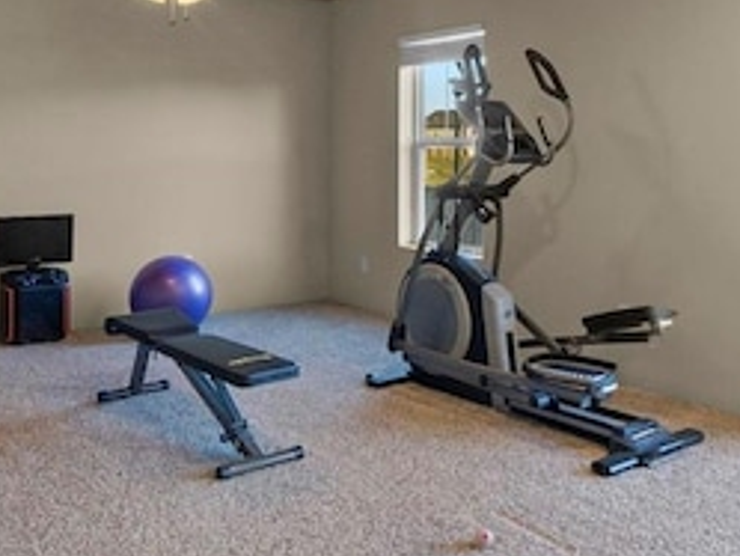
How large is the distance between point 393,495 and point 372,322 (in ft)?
9.84

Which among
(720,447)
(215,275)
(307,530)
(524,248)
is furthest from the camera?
(215,275)

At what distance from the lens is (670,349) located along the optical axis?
438 cm

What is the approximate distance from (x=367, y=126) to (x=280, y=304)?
1543 millimetres

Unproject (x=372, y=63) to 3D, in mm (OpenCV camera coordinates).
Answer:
(31, -1623, 6385)

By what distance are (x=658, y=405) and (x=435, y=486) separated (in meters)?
1.49

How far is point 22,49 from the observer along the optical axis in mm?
5697

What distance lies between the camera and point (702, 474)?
3397 millimetres

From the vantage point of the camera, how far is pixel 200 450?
3.79 metres

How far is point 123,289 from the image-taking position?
6.25 metres

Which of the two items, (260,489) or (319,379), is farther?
(319,379)

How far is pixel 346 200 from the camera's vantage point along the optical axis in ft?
22.5

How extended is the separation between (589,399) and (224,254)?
3537 mm

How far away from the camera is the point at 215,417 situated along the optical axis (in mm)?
4021

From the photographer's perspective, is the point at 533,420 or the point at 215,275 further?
the point at 215,275

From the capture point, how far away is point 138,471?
3.57 metres

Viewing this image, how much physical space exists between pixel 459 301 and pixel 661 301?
1042 mm

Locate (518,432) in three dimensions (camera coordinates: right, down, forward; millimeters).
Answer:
(667, 660, 3922)

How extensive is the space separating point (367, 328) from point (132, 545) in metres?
3.23

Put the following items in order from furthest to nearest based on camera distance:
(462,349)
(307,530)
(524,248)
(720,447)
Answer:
(524,248), (462,349), (720,447), (307,530)

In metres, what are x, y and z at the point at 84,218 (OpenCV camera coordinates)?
(-1.92, -0.44, 6.07)

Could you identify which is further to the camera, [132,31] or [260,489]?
[132,31]

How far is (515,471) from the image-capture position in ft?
11.4
